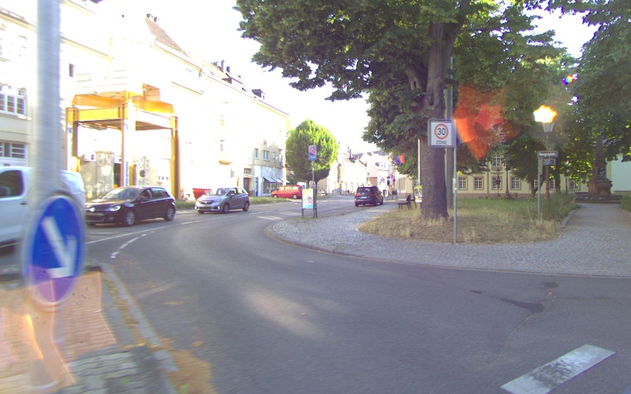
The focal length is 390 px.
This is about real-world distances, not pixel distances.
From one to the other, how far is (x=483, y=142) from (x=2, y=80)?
96.6 ft

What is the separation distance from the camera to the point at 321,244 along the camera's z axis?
9691 mm

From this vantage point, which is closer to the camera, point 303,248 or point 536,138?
point 303,248

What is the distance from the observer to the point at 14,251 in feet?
28.8

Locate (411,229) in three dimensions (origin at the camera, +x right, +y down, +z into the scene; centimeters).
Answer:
(265, 87, 1065)

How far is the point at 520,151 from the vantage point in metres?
39.0

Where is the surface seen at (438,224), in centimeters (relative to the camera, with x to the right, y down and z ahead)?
(348, 76, 1083)

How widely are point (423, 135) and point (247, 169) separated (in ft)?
157

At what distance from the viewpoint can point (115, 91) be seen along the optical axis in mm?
26586

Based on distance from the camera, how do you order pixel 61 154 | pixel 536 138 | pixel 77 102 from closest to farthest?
1. pixel 77 102
2. pixel 61 154
3. pixel 536 138

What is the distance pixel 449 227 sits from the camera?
10560 mm

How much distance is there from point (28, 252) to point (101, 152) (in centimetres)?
2711

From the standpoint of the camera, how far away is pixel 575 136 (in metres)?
39.7

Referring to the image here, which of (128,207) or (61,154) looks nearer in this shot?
(128,207)

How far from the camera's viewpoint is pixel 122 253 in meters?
8.45

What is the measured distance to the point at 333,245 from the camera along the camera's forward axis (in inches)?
374

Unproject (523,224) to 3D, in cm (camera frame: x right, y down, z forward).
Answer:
(619, 78, 1136)

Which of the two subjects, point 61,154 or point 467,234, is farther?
point 61,154

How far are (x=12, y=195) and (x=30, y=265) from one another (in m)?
2.90

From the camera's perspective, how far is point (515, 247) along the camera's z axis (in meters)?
8.83

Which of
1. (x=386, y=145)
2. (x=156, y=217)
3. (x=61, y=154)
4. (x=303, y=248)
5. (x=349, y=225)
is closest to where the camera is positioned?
(x=303, y=248)

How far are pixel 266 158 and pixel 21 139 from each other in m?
38.6

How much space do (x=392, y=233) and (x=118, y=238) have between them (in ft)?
24.3
